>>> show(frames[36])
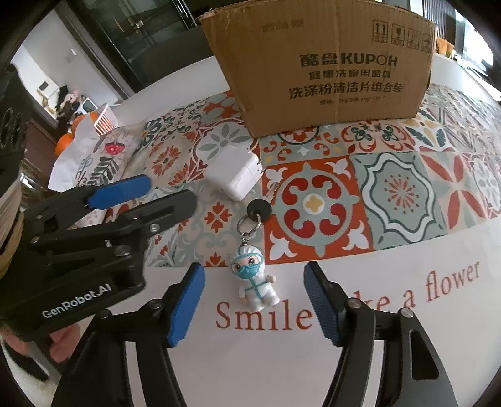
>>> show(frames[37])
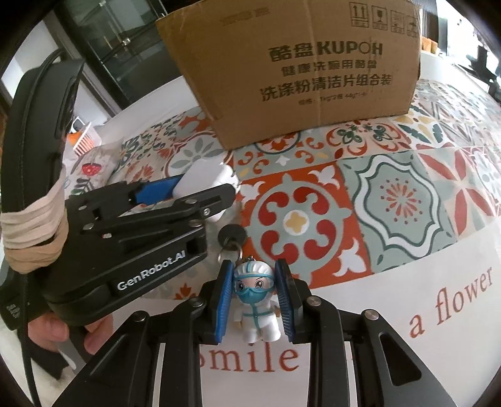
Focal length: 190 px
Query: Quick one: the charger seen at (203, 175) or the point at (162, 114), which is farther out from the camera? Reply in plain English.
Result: Of the two, the point at (162, 114) and the charger seen at (203, 175), the farther is the point at (162, 114).
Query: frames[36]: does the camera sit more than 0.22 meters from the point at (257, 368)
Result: No.
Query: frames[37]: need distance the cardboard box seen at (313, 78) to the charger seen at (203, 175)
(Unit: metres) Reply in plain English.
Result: Taking depth into account, the cardboard box seen at (313, 78) and the charger seen at (203, 175) are 0.125 meters apart.
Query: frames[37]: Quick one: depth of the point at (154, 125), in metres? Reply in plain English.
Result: The point at (154, 125) lies at roughly 0.300 meters from the camera.
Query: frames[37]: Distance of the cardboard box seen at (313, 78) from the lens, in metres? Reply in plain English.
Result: The estimated depth of the cardboard box seen at (313, 78) from the camera is 0.126 meters.
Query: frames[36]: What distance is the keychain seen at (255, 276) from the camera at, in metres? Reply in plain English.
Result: The photo places the keychain seen at (255, 276) at a depth of 0.135 meters.
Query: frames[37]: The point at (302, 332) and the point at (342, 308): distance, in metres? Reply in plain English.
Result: The real-world distance between the point at (302, 332) and the point at (342, 308) is approximately 0.060 meters.
